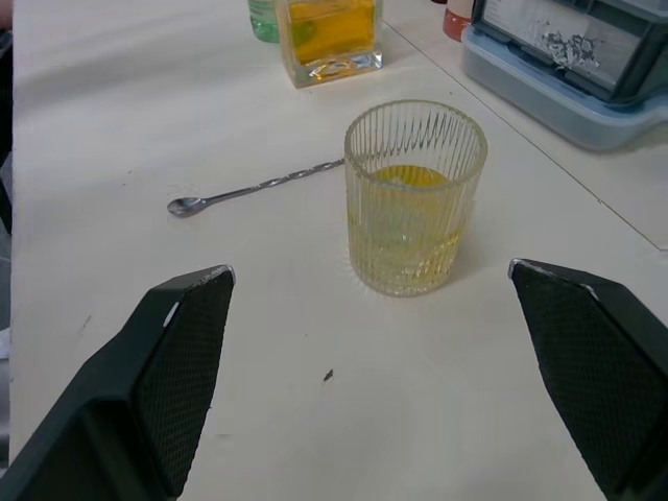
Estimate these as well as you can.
1. How far into the scene is the spot at pixel [337, 68], counting from the camera?
[1] 39.0 cm [2] 19.2 cm [3] 79.4 cm
1
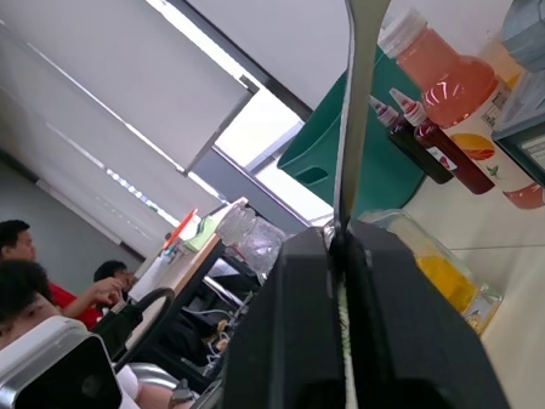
2. How far into the scene is the spot at pixel [512, 30], counting from the camera?
[1] 47.1 cm [2] 33.2 cm
2
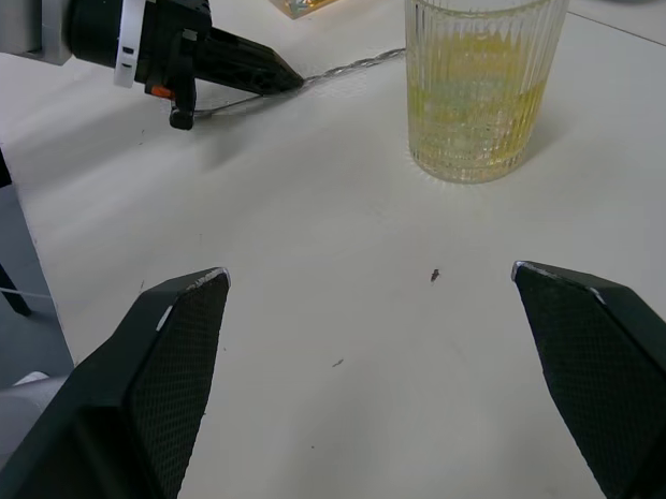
3. How far into the scene is the spot at pixel [96, 91], counting from the camera?
[1] 34.8 cm [2] 20.8 cm
1
